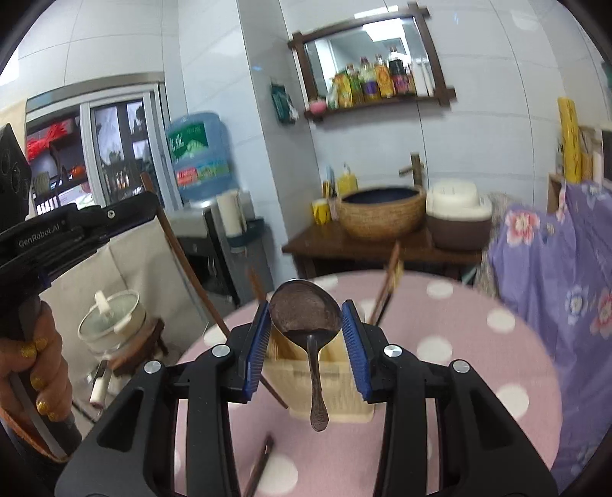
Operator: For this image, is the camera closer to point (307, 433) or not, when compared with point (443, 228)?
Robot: yes
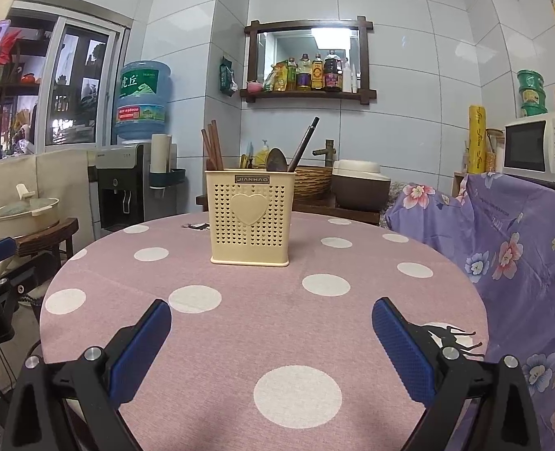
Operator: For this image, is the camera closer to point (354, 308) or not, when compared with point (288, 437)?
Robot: no
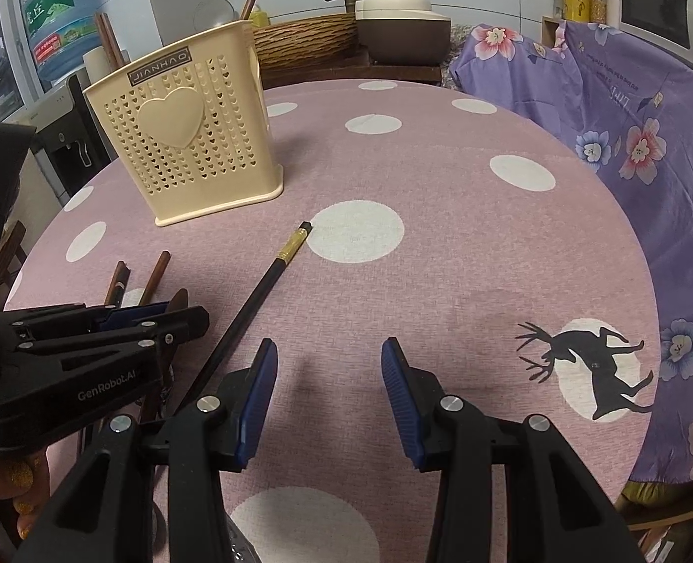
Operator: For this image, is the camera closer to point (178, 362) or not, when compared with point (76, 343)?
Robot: no
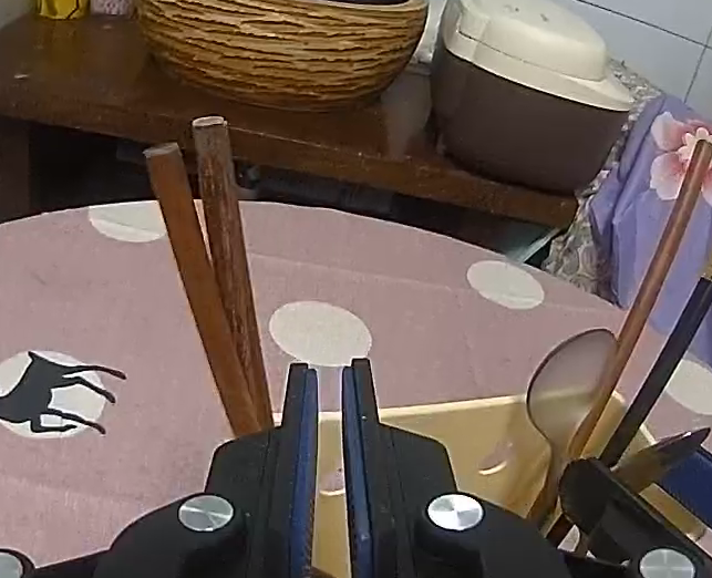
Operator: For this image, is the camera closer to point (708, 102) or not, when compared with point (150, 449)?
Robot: no
